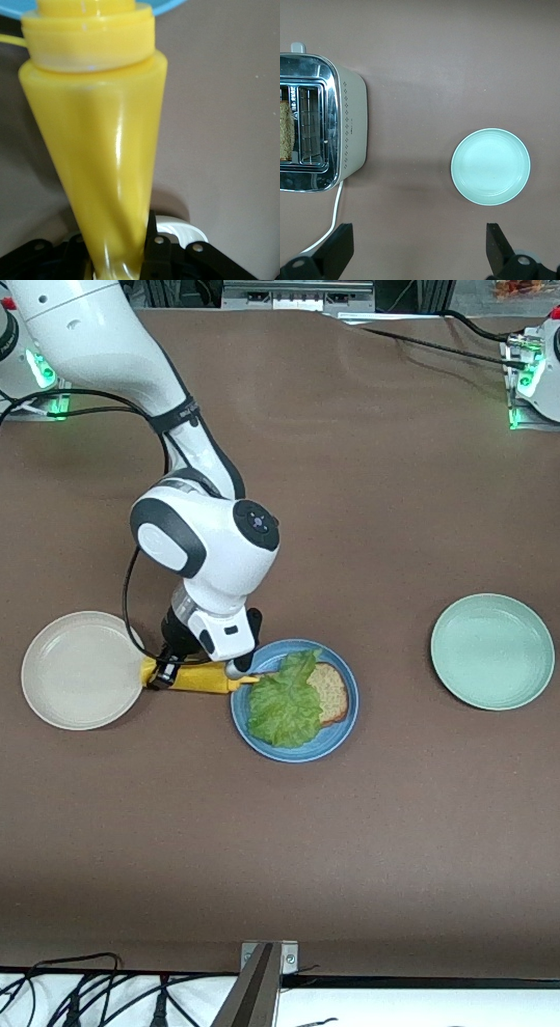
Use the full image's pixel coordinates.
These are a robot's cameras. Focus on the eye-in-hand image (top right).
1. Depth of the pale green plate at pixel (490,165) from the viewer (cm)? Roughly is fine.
Approx. 57 cm.
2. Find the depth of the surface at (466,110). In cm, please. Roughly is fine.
Approx. 57 cm.
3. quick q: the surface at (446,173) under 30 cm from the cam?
Nope.
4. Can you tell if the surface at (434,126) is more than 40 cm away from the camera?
Yep.
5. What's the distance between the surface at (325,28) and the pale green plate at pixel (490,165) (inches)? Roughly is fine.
Approx. 21 in.
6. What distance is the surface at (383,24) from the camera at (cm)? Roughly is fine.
Approx. 56 cm.
